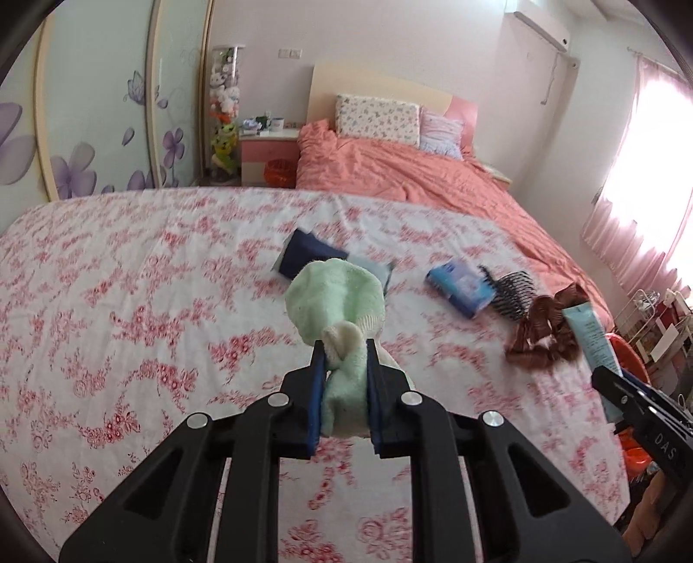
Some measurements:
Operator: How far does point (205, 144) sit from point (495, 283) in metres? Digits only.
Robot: 2.3
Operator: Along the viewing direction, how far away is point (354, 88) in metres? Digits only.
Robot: 1.7
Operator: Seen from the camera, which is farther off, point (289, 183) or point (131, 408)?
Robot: point (289, 183)
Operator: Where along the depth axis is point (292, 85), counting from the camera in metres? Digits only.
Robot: 1.7
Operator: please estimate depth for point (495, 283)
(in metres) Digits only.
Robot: 0.3
